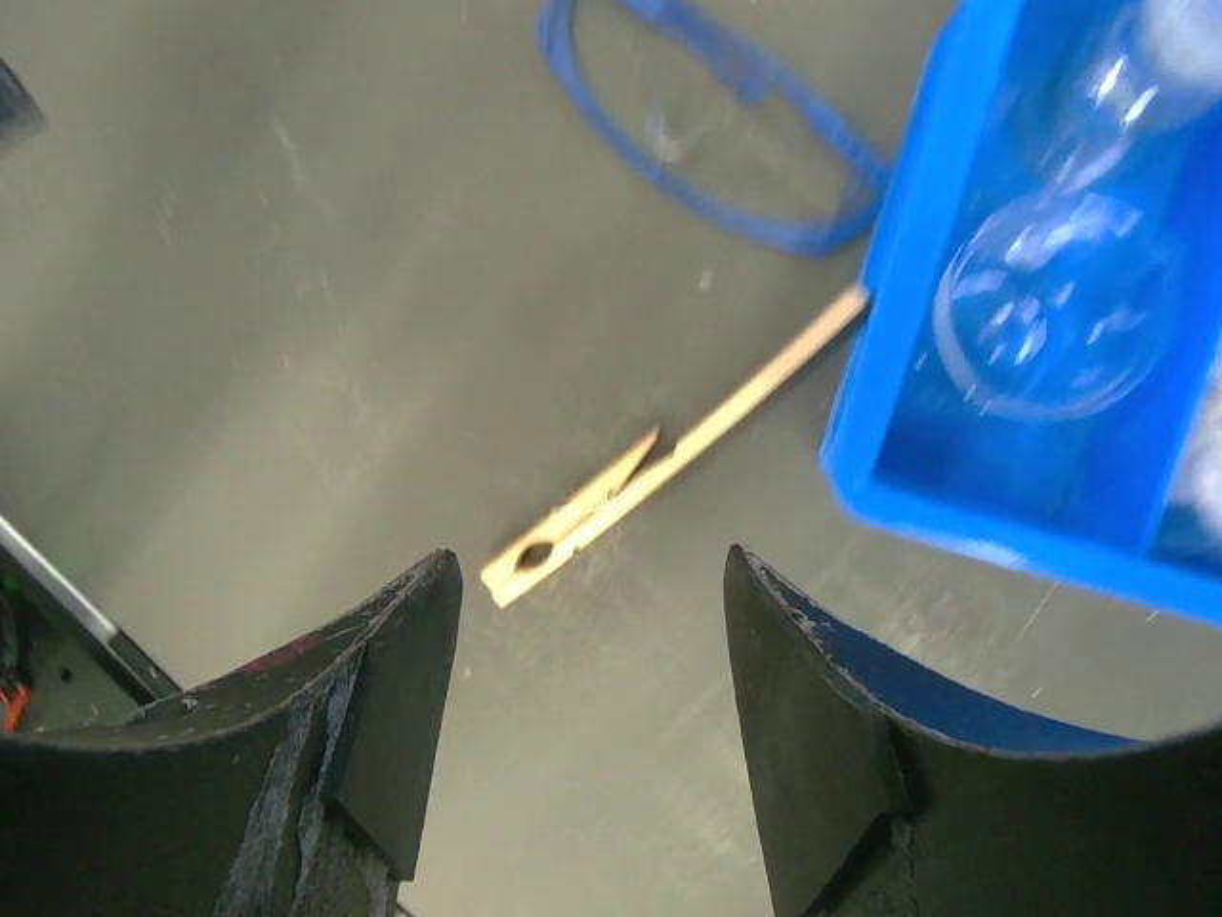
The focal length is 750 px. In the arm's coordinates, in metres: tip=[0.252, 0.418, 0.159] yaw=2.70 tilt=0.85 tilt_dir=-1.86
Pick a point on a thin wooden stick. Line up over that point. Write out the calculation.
Thin wooden stick: at (631, 478)
Spot straight below the gripper: (661, 505)
Error right in the image ≈ -0.011 m
Error up in the image ≈ 0.011 m
Image right, in the arm's axes = (cos(yaw), sin(yaw)) = (cos(2.70), sin(2.70)) = (-0.904, 0.427)
Image up, in the arm's axes = (-sin(yaw), cos(yaw)) = (-0.427, -0.904)
Move = error right × image right + error up × image up = -0.011 × (-0.904, 0.427) + 0.011 × (-0.427, -0.904) = (0.005, -0.015) m
Goal = tip + move = (0.252, 0.418) + (0.005, -0.015) = (0.257, 0.403) m
Length of the move = √(0.005² + (-0.015)²) = 0.016 m
Lined up to begin with (within 0.02 m)? 0.016 < 0.02, so yes
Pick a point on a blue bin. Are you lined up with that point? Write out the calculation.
Blue bin: at (1062, 501)
Spot straight below the gripper: (661, 505)
Error right in the image ≈ 0.144 m
Error up in the image ≈ 0.004 m
Image right, in the arm's axes = (cos(yaw), sin(yaw)) = (cos(2.70), sin(2.70)) = (-0.904, 0.427)
Image up, in the arm's axes = (-sin(yaw), cos(yaw)) = (-0.427, -0.904)
Move = error right × image right + error up × image up = 0.144 × (-0.904, 0.427) + 0.004 × (-0.427, -0.904) = (-0.132, 0.058) m
Goal = tip + move = (0.252, 0.418) + (-0.132, 0.058) = (0.120, 0.476) m
Length of the move = √((-0.132)² + 0.058²) = 0.144 m
Lined up (within 0.02 m)? 0.144 ≥ 0.02, so no
